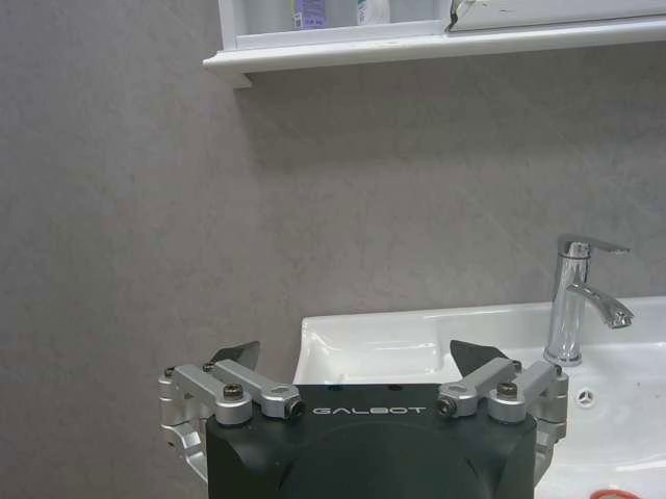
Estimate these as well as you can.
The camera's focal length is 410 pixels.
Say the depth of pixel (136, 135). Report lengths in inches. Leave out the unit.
24
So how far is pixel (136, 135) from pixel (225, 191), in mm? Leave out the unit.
157
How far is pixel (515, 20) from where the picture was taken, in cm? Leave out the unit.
47
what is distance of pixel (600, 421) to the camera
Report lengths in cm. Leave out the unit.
55
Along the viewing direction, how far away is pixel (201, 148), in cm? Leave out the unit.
62
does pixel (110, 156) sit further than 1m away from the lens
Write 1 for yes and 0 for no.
0
